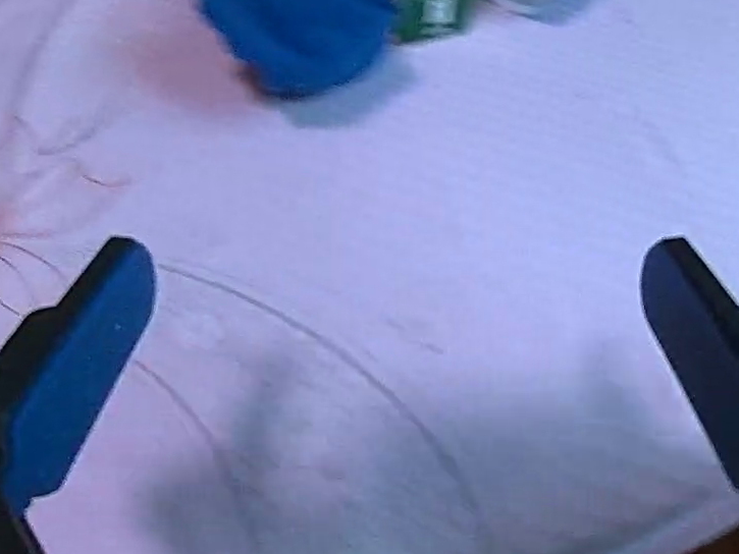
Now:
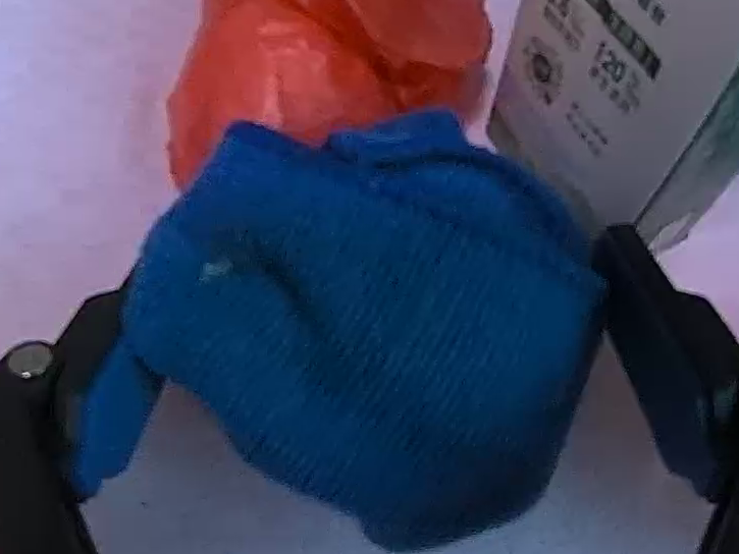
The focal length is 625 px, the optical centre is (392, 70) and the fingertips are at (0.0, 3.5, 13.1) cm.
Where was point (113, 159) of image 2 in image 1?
[183, 10]
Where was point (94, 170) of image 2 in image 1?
[172, 14]
